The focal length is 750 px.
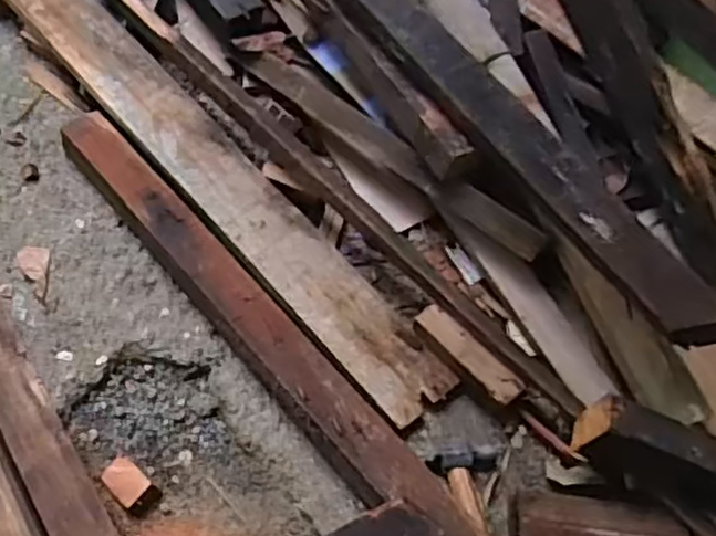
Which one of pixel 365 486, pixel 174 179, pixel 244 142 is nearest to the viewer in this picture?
pixel 365 486

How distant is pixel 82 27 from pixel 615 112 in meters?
0.700

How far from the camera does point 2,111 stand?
39.72 inches

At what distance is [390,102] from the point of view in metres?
1.014

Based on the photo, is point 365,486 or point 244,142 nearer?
point 365,486

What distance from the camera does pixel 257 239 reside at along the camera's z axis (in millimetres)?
940

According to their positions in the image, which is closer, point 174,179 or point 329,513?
point 329,513

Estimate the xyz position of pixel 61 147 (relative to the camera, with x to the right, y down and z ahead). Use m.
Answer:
(-0.405, -0.162, 0.992)

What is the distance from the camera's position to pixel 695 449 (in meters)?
0.796

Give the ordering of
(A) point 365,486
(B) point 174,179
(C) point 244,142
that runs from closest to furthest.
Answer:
(A) point 365,486 < (B) point 174,179 < (C) point 244,142

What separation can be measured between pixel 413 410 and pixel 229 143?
0.420m

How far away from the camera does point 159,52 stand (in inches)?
42.45

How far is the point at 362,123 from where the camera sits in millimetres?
1009

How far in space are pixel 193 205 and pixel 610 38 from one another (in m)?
0.540

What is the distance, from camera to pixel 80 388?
837 millimetres

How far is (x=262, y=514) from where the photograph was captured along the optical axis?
0.807m

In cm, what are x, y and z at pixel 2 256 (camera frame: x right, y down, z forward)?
(-44.7, -1.5, 88.8)

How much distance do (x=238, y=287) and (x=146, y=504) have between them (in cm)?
27.0

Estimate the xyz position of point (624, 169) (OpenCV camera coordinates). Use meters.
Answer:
(0.324, -0.116, 1.063)

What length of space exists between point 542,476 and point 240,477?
1.120 ft

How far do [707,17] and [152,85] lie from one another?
0.685 metres

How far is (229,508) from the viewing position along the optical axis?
2.625 ft
